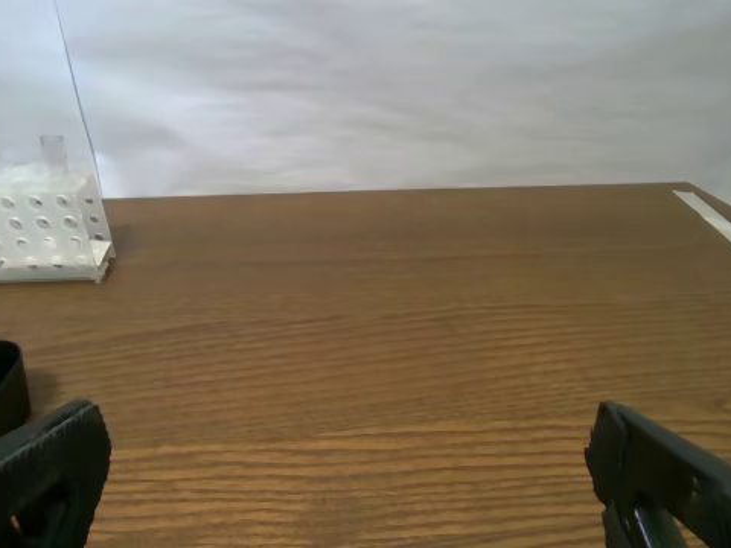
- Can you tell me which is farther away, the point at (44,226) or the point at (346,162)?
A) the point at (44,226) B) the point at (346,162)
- B)
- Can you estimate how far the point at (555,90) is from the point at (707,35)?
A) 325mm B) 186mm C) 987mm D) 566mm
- B)
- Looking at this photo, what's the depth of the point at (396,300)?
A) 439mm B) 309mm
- A)
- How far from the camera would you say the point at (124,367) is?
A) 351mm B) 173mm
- A)
